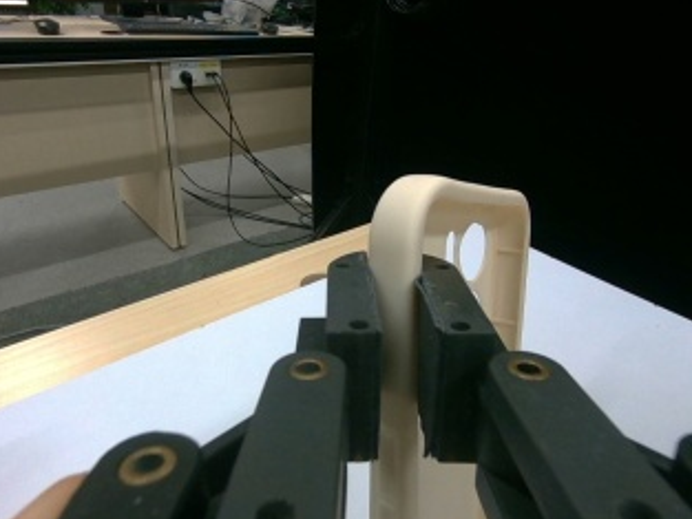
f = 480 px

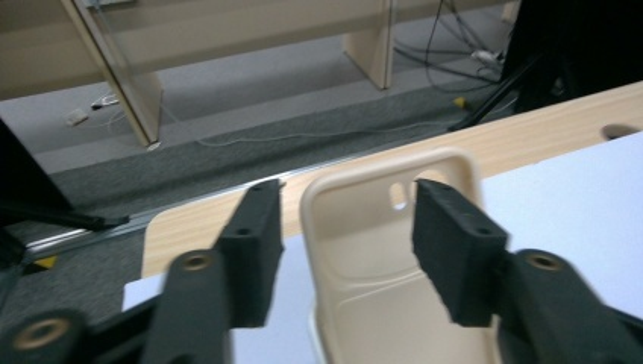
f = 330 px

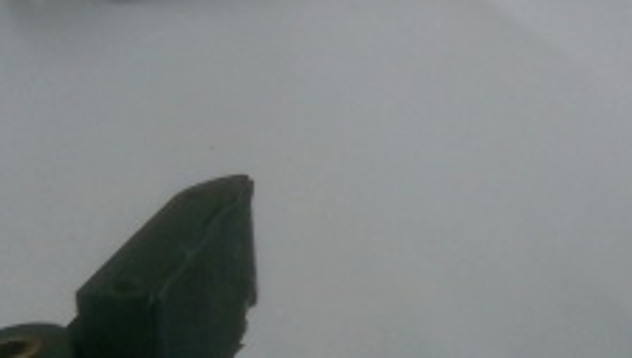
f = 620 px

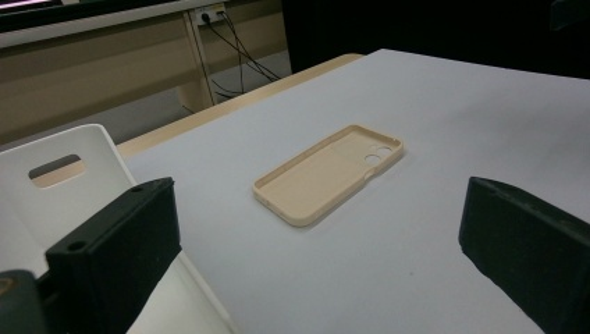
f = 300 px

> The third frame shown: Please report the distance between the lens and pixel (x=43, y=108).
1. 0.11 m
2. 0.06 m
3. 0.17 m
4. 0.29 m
4. 0.29 m
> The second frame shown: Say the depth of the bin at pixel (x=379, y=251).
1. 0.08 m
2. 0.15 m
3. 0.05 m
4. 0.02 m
2. 0.15 m
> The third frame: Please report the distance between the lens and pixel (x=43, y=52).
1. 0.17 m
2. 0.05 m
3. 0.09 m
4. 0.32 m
4. 0.32 m
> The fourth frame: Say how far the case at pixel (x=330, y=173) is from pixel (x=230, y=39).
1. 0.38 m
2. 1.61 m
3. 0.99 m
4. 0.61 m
2. 1.61 m
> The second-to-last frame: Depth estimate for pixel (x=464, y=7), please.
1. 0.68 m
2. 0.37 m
2. 0.37 m
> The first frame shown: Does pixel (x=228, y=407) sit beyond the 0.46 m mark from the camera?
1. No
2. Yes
1. No
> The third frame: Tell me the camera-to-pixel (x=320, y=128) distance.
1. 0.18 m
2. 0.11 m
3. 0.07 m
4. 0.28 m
4. 0.28 m
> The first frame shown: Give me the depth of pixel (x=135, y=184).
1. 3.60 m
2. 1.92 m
2. 1.92 m
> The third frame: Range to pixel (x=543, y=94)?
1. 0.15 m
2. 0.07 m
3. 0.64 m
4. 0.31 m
4. 0.31 m
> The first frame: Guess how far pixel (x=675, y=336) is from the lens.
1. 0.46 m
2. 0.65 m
1. 0.46 m
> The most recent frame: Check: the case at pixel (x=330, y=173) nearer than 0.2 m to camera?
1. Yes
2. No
2. No
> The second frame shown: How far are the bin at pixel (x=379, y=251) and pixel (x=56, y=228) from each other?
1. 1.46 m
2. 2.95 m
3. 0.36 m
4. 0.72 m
1. 1.46 m
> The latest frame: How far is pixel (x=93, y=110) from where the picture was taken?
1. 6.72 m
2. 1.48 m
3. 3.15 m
2. 1.48 m
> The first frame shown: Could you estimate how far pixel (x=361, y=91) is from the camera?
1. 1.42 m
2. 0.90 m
1. 1.42 m
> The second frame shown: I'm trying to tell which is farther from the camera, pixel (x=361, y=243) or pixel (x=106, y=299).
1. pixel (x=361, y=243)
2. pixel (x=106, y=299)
2. pixel (x=106, y=299)
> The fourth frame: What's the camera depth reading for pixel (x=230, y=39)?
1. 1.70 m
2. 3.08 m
1. 1.70 m
